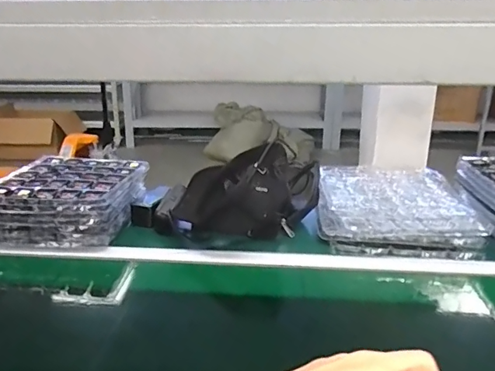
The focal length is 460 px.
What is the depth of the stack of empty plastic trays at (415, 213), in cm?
97.8
